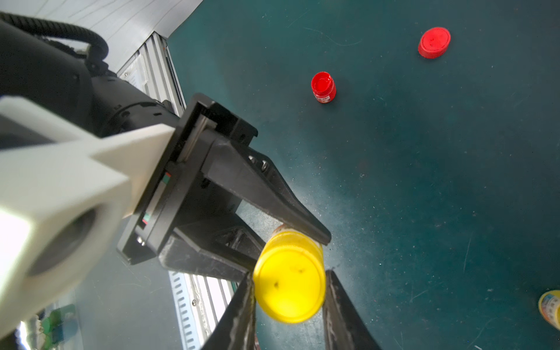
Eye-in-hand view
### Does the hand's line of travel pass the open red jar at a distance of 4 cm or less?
no

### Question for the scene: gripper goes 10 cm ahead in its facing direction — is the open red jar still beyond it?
yes

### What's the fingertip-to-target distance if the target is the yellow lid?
approx. 1.2 cm

